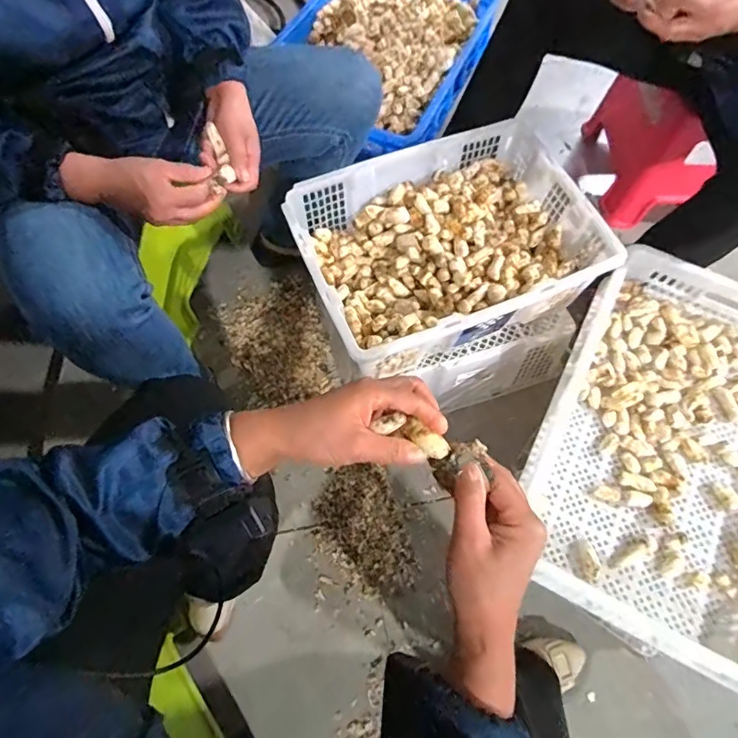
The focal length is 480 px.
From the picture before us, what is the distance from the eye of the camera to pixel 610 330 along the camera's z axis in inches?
34.56

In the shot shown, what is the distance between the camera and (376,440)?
1.251 ft

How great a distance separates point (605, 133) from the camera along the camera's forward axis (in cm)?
137.1

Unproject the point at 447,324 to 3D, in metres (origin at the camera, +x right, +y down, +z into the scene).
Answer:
(0.115, -0.065, 0.710)

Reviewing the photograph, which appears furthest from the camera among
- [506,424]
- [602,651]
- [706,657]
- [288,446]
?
[506,424]

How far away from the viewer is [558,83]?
55.70 inches

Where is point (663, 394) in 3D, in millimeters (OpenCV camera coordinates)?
(506, 44, 825)

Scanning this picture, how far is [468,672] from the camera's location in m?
0.326

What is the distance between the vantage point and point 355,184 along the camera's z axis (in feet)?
2.847

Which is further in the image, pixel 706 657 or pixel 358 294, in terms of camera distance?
pixel 358 294

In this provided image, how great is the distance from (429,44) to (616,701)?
1345mm

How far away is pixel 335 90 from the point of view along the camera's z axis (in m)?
0.723

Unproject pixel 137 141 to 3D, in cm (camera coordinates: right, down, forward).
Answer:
(-32.5, -32.0, 67.4)

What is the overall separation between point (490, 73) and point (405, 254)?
0.480 m

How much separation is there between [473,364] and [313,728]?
2.181 ft

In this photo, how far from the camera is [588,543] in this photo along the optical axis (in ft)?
2.404

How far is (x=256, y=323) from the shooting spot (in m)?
1.076

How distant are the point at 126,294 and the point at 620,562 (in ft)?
2.552

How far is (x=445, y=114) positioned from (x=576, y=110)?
59.9 cm

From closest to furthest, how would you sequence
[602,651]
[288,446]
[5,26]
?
1. [288,446]
2. [5,26]
3. [602,651]

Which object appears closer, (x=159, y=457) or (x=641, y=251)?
(x=159, y=457)

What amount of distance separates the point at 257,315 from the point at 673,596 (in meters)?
0.919

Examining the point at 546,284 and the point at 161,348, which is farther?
the point at 546,284
